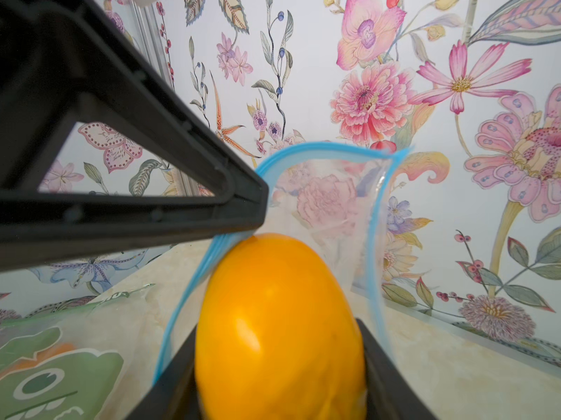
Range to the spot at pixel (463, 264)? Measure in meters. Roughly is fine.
Somewhere near 0.37 meters.
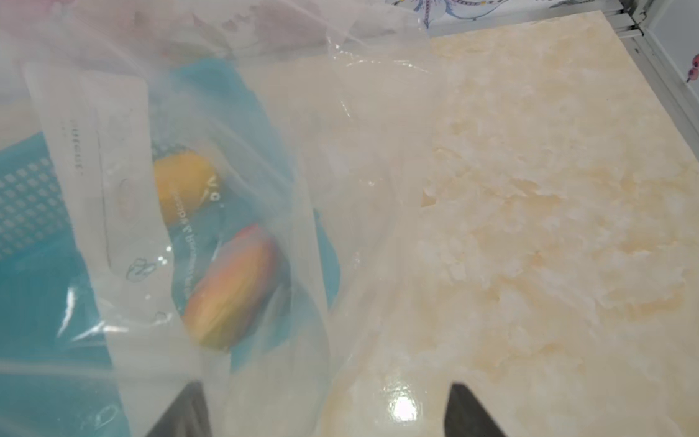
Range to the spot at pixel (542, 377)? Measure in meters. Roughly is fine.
Somewhere near 0.36 meters.
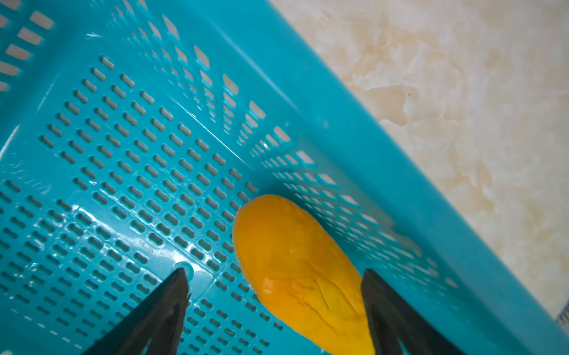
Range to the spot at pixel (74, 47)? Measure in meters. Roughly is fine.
Somewhere near 0.12 meters.
